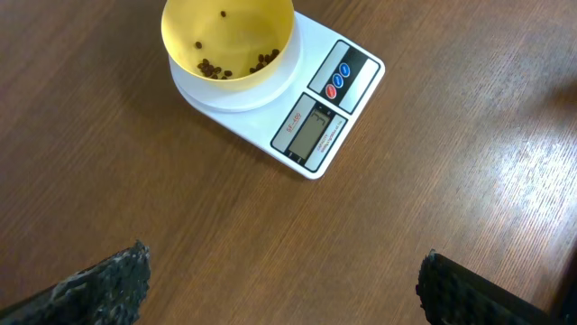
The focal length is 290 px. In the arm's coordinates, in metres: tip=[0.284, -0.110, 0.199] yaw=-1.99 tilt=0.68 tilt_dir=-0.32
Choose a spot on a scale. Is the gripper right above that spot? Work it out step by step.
Scale: pixel (334, 107)
Going straight down, the gripper lands at: (303, 240)
Offset right in the image ~ 0.032 m
Offset up in the image ~ 0.137 m
Image right, in the arm's axes = (cos(yaw), sin(yaw)) = (cos(-1.99), sin(-1.99)) = (-0.407, -0.913)
Image up, in the arm's axes = (-sin(yaw), cos(yaw)) = (0.913, -0.407)
Move = offset right * image right + offset up * image up = 0.032 * (-0.407, -0.913) + 0.137 * (0.913, -0.407) = (0.112, -0.085) m
New position = tip + move = (0.284, -0.110) + (0.112, -0.085) = (0.396, -0.195) m
Distance to move = sqrt(0.112**2 + (-0.085)**2) = 0.141 m
Lined up (within 0.02 m)? 0.141 >= 0.02, so no
